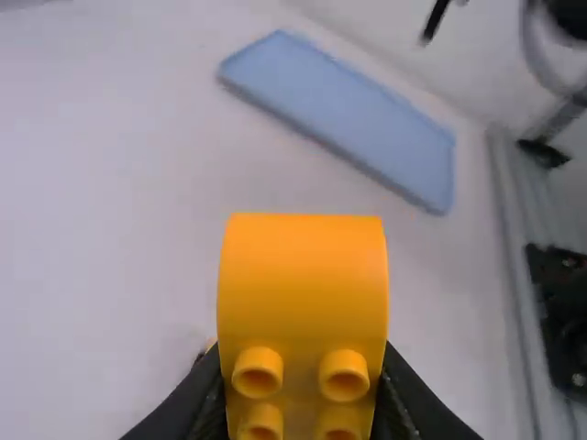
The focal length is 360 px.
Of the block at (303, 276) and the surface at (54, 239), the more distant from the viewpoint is the surface at (54, 239).
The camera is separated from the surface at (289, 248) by 6.5 cm.
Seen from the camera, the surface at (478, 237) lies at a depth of 50.3 cm.
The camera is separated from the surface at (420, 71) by 76.1 cm.
